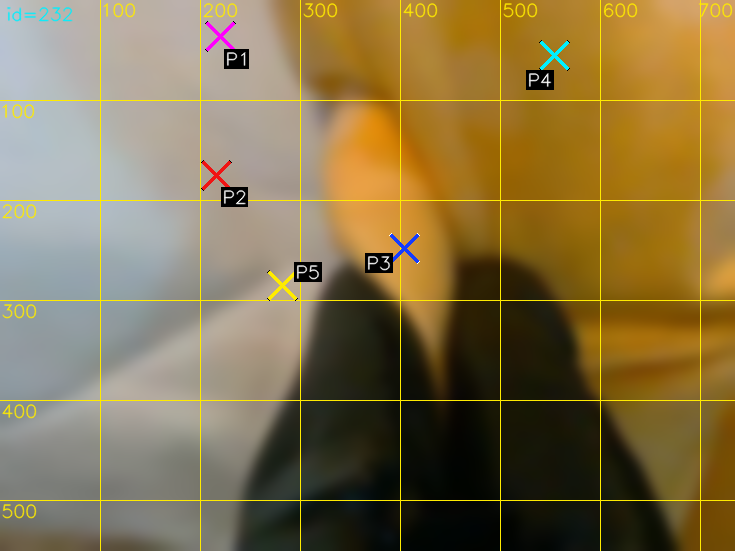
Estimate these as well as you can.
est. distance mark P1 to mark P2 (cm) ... 2
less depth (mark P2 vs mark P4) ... mark P4
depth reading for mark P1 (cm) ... 11
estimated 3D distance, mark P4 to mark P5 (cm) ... 6
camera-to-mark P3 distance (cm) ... 8
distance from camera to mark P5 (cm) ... 12
